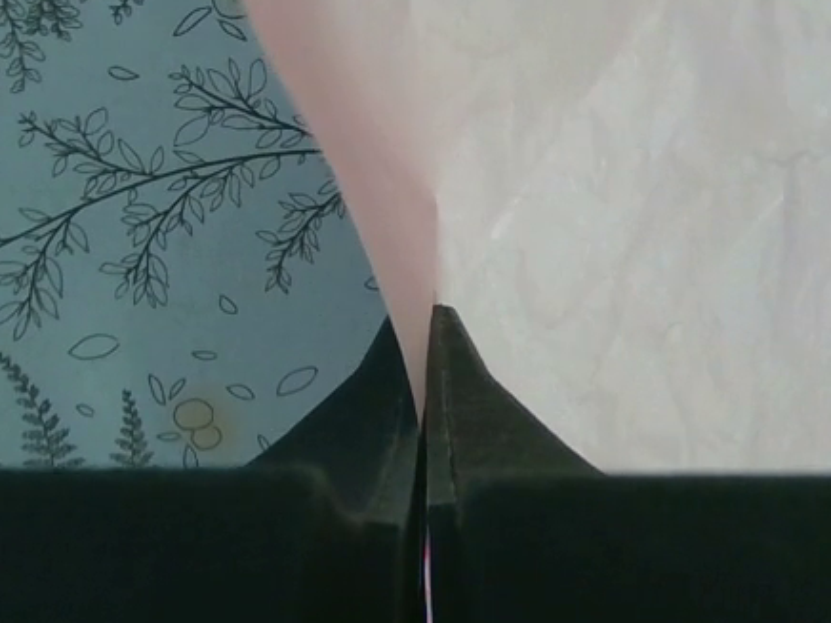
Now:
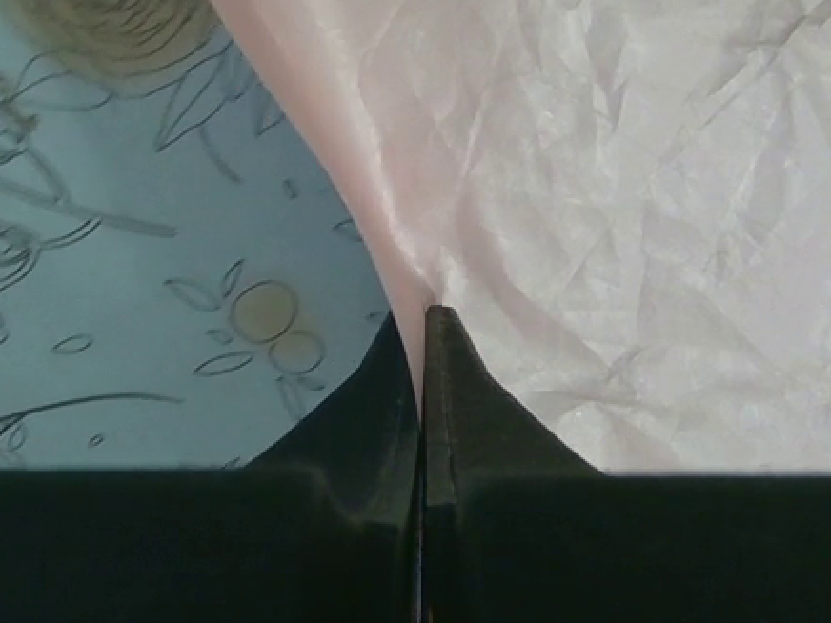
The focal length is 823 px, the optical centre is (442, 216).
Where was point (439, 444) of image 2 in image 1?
on the gripper
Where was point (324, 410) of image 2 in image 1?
on the gripper
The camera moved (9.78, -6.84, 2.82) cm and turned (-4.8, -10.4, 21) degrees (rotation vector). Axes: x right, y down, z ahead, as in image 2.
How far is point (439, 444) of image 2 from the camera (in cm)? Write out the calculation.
In image 1: it moves with the camera, so can't triangulate
Depth ≈ 8.4 cm
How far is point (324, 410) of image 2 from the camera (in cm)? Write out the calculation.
In image 1: it moves with the camera, so can't triangulate
Depth ≈ 9.4 cm
